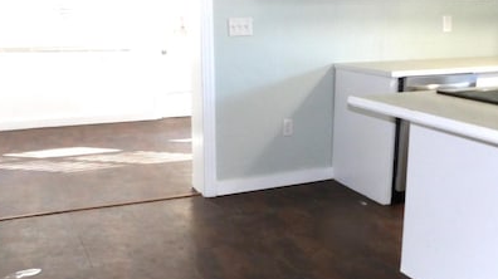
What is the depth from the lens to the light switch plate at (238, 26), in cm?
367.2
